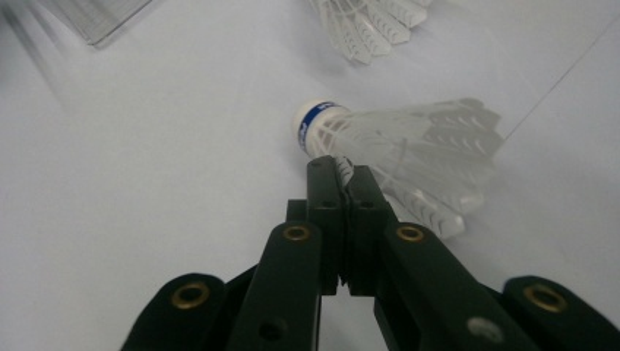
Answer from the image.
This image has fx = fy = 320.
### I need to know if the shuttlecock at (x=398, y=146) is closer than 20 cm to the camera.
yes

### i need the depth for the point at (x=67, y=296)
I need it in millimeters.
155 mm

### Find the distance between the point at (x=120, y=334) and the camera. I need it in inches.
6 in

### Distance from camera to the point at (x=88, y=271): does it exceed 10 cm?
yes

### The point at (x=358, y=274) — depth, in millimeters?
80 mm

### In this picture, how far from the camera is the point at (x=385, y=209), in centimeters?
8 cm

